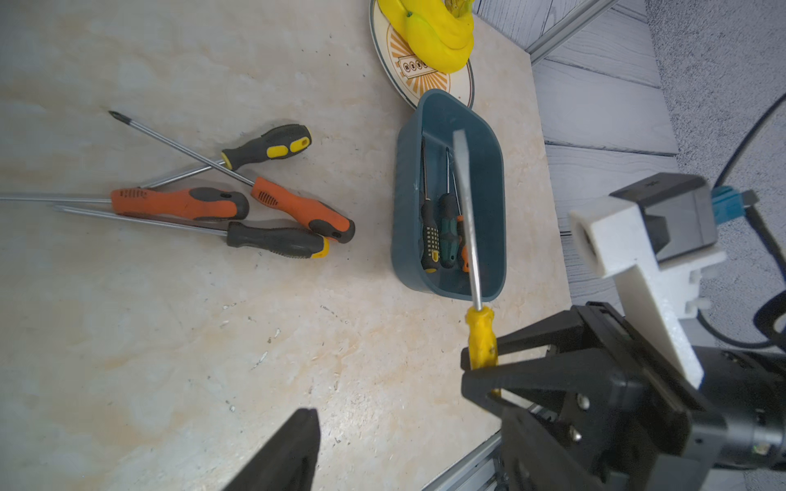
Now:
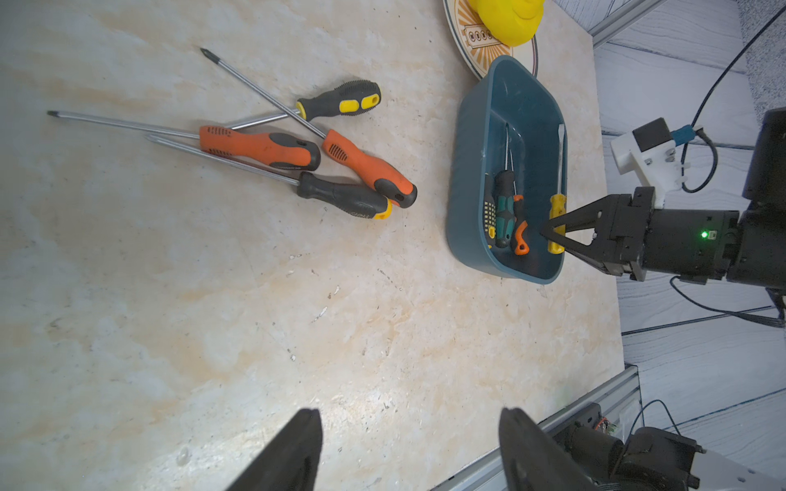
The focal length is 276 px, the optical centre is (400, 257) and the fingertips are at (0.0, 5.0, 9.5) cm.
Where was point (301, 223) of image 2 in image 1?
[233, 271]
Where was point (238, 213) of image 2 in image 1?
[162, 270]
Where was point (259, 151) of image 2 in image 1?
[180, 209]
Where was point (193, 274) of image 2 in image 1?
[113, 340]
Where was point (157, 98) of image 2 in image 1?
[62, 165]
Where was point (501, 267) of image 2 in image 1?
[444, 292]
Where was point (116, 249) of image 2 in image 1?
[21, 327]
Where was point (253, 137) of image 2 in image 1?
[172, 195]
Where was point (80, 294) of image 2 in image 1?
out of view
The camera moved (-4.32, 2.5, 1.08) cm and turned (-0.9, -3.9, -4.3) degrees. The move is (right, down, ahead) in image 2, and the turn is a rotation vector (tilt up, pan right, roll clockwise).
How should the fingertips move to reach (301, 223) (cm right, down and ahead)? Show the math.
Match in image 1: (233, 271)
Lens distortion: small
Corrected for the turn = (233, 271) rotated by (0.9, 3.9, 4.3) degrees = (257, 255)
Shift in x = 257 - 301 = -44 px
Pixels from centre = 257 - 400 = -143 px
Depth = (focal length * move right - pixels from centre * move ahead) / shift = (276 * (-4.32) - (-143) * 1.08) / (-44) = (-1192.32 - (-154.44)) / (-44) = -1037.88 / (-44) = 23.6 cm
Right of the camera ≈ -8.6 cm
Down from the camera ≈ -2.8 cm
From the fingertips = (right, down, depth) - fingertips = (-8.6, -2.8, 23.6) - (0.0, 5.0, 9.5) = (-8.6, -7.8, 14.1) cm
Between the fingers? no
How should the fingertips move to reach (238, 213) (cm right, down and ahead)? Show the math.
Match in image 1: (162, 270)
Lens distortion: small
Corrected for the turn = (162, 270) rotated by (0.9, 3.9, 4.3) degrees = (193, 249)
Shift in x = 193 - 238 = -45 px
Pixels from centre = 193 - 400 = -207 px
Depth = (focal length * move right - pixels from centre * move ahead) / shift = (276 * (-4.32) - (-207) * 1.08) / (-45) = (-1192.32 - (-223.56)) / (-45) = -968.76 / (-45) = 21.5 cm
Right of the camera ≈ -12.7 cm
Down from the camera ≈ -3.3 cm
From the fingertips = (right, down, depth) - fingertips = (-12.7, -3.3, 21.5) - (0.0, 5.0, 9.5) = (-12.7, -8.3, 12.0) cm
Between the fingers? no
